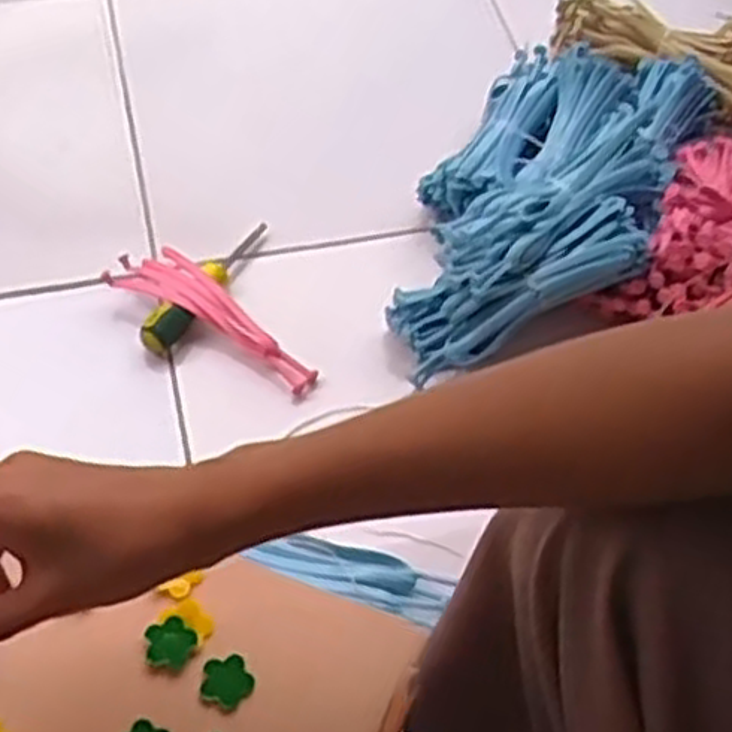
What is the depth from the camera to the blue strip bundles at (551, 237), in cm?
90.4
